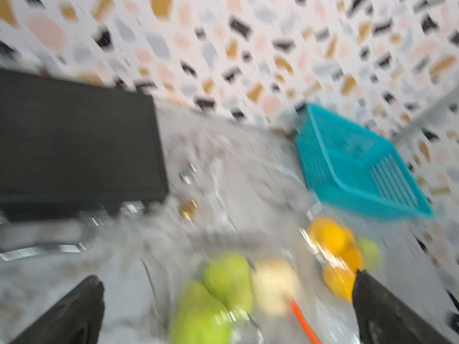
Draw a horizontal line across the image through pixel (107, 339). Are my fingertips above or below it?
above

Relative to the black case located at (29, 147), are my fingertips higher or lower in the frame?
lower

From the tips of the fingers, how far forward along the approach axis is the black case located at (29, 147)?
20.7cm

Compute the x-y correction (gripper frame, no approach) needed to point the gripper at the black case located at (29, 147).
left 23.9cm, down 5.2cm

